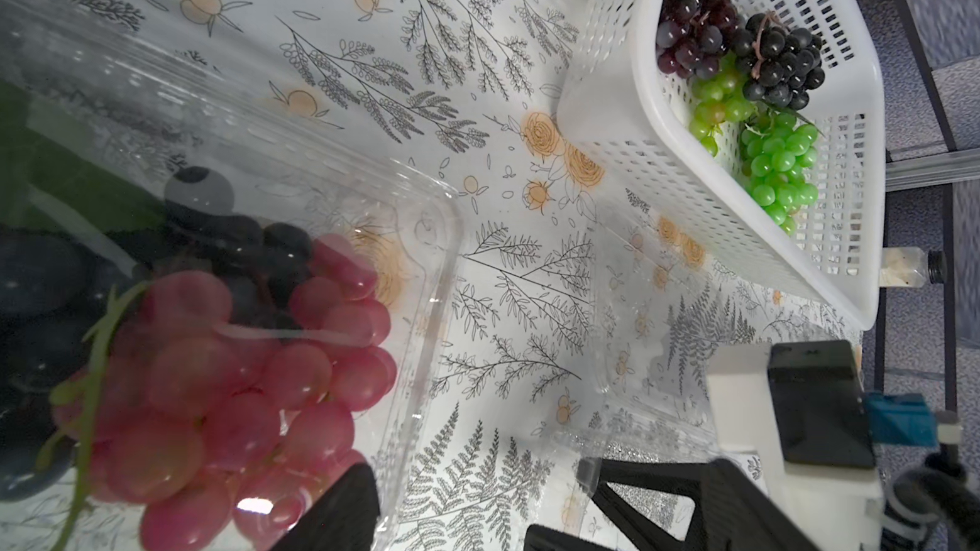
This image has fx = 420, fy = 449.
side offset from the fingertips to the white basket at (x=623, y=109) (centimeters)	right 4.4
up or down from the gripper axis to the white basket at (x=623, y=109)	up
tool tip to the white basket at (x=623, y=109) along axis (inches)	5.9
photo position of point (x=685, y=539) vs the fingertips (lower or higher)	lower
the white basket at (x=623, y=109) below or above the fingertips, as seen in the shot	above
